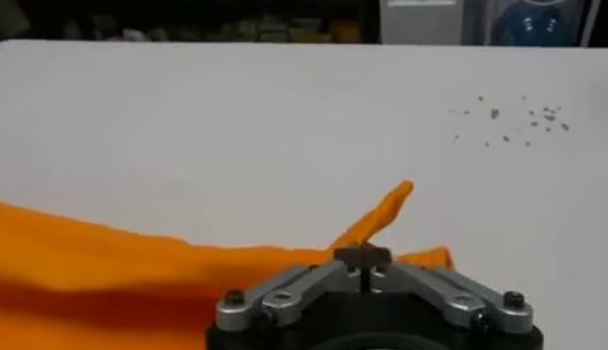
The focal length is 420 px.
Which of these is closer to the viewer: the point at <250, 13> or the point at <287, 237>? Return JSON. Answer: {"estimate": "point at <287, 237>"}
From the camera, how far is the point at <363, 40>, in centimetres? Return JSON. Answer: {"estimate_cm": 186.0}
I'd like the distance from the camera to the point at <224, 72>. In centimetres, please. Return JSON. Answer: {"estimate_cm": 59.4}
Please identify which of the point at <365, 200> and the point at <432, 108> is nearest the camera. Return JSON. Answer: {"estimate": "point at <365, 200>"}
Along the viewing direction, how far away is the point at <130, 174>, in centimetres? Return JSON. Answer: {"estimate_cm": 46.4}
